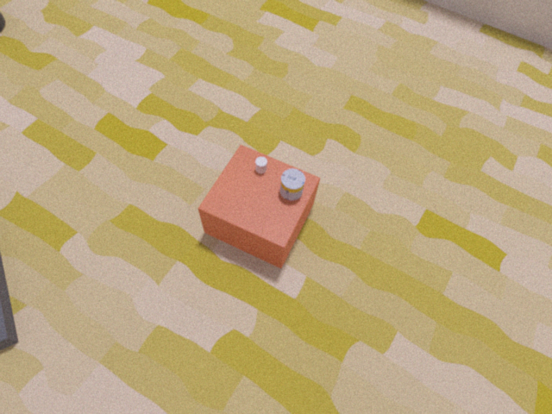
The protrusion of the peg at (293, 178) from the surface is 0.016 metres.
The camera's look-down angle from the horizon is 61°.
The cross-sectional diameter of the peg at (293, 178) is 0.017 metres.
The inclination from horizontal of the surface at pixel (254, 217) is 0°.
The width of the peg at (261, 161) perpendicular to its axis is 0.009 metres.
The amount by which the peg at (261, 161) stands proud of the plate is 0.010 metres.
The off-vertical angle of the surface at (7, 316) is 1°.
